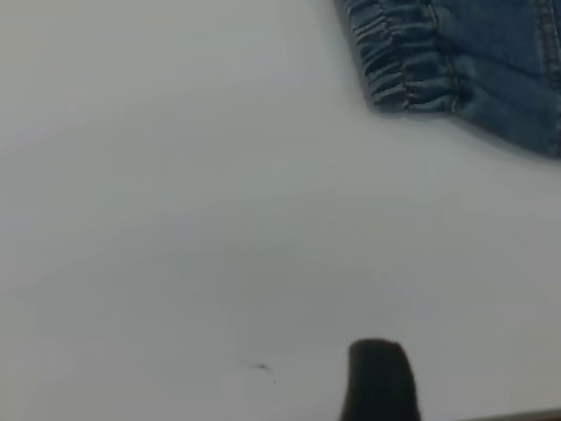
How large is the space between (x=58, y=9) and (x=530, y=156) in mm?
256

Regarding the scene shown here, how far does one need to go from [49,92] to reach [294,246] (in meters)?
0.15

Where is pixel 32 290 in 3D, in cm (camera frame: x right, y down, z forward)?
(-11.3, 3.6, 42.1)

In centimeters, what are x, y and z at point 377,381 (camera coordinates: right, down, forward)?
(1.2, 2.1, 11.2)

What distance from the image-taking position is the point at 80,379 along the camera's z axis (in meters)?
0.40

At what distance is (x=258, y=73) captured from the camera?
47.5 cm

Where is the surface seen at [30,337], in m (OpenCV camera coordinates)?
(-0.110, 0.056, 0.410)

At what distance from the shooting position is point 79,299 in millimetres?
418

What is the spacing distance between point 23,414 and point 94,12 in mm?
216

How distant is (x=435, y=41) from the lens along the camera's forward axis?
438mm

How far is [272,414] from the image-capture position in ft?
1.28

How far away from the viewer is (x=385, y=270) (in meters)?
0.42

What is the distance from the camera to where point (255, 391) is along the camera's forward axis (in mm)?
395

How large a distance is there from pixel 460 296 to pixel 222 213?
0.12 meters

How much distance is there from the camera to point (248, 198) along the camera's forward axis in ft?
1.45

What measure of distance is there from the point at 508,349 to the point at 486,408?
0.094 ft

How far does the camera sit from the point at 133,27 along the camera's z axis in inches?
19.23

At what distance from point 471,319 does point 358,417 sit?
0.32m
